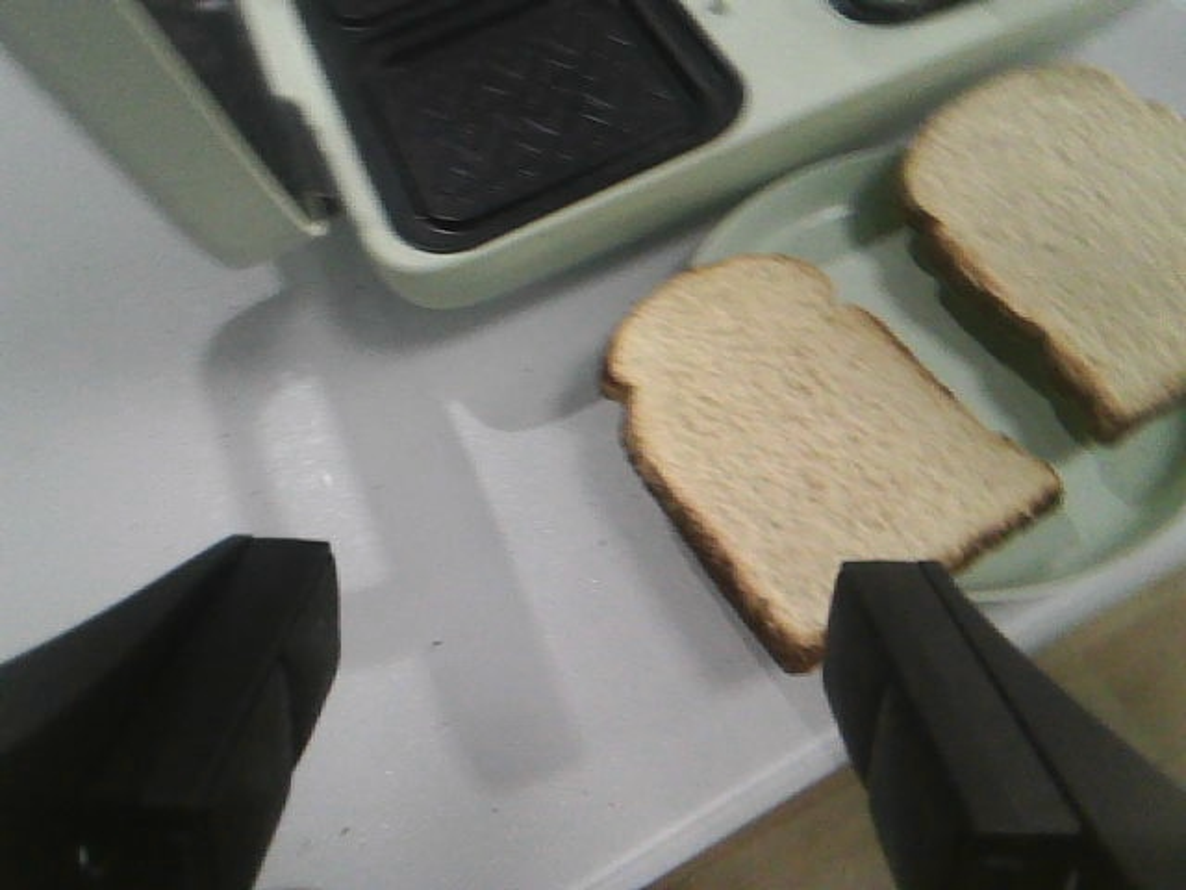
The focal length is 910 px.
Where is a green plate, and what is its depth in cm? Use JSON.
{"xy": [834, 214], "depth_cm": 36.3}
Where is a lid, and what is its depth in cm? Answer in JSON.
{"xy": [158, 75], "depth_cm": 21.0}
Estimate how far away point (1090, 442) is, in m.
0.308
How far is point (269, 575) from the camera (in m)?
0.100
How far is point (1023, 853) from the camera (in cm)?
7.0
